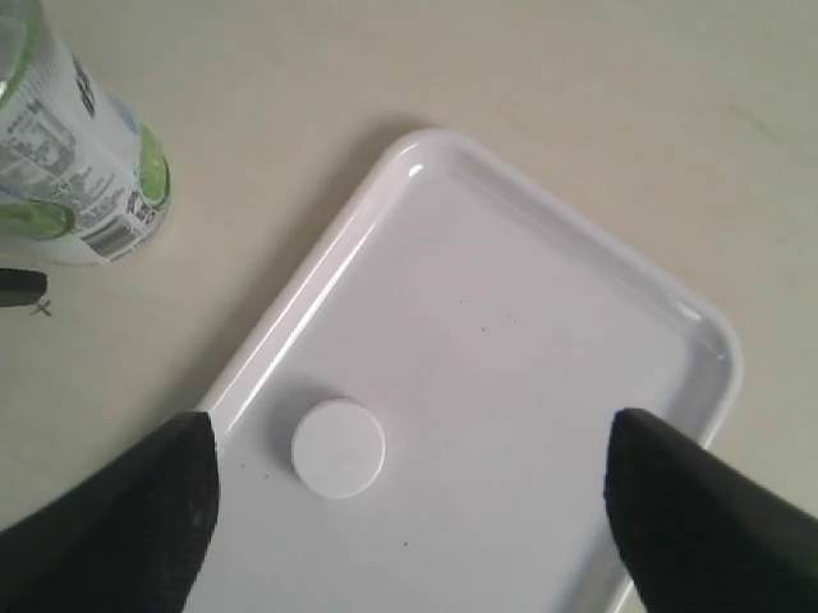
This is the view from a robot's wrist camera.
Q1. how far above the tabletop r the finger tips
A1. 6.4 in

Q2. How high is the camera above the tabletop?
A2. 11.2 in

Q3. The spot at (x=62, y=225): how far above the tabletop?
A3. 2.3 in

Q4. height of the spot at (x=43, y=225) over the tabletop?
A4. 2.4 in

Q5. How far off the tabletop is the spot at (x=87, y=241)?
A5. 1.5 in

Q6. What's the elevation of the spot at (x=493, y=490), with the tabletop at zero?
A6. 0.0 in

